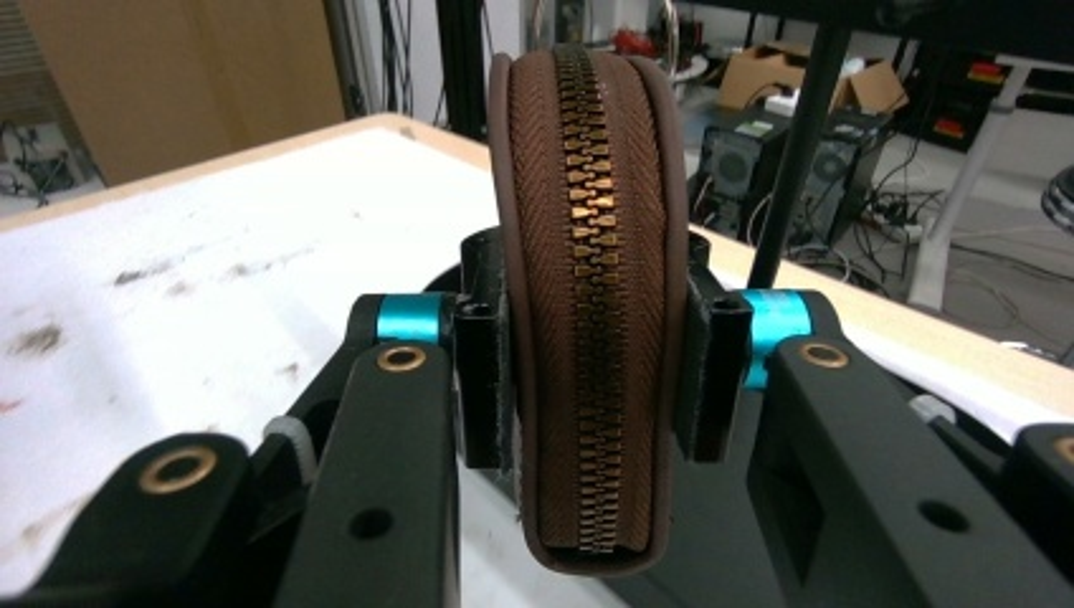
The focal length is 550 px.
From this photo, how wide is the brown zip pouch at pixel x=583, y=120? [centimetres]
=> 2.9 centimeters
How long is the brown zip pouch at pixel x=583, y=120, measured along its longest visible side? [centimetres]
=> 9.8 centimeters
